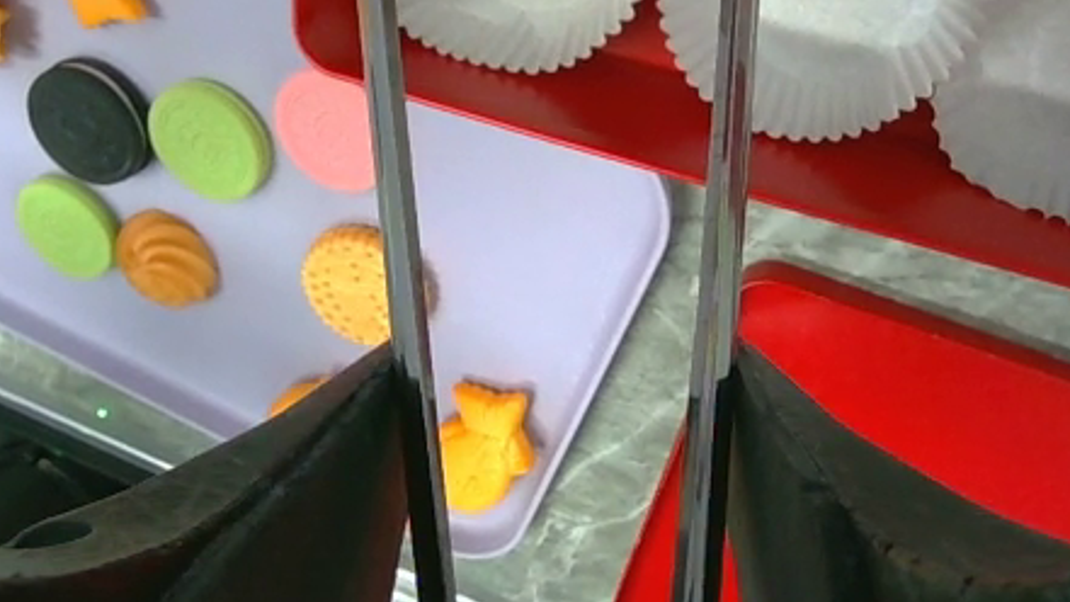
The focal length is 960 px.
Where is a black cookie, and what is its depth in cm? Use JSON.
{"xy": [88, 108], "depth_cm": 33.1}
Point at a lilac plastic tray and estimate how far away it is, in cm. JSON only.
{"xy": [542, 234], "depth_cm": 31.7}
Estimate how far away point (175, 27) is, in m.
0.317
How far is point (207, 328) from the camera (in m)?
0.390
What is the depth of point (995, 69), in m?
0.240
